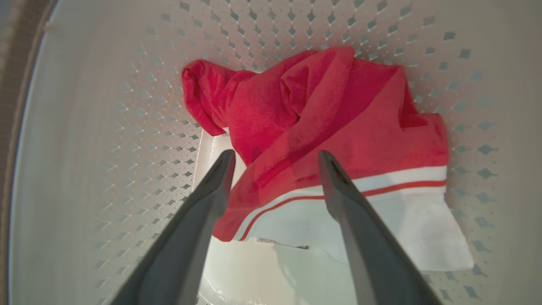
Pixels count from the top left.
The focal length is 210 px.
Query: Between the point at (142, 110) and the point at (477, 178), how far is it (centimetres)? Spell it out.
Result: Twenty-one centimetres
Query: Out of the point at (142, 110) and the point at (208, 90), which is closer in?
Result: The point at (142, 110)
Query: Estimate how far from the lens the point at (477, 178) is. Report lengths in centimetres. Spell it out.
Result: Twelve centimetres
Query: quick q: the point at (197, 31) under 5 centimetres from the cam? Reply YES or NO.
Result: NO
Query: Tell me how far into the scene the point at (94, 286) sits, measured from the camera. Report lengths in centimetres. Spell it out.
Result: Eleven centimetres
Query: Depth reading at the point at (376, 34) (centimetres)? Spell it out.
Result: Thirteen centimetres
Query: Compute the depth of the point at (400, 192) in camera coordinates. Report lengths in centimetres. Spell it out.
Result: Thirteen centimetres
